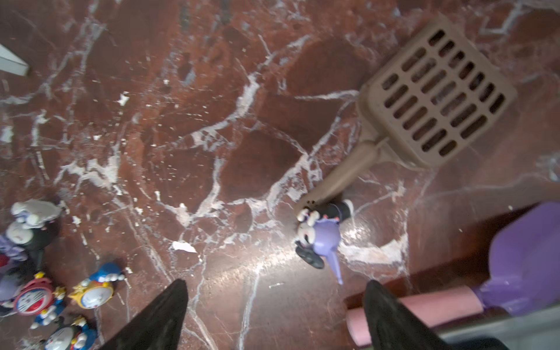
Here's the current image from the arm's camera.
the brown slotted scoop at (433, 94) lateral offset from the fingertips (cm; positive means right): +13
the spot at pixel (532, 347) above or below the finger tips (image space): below
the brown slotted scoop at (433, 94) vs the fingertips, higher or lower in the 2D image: higher
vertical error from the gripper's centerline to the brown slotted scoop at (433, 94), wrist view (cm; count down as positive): -7
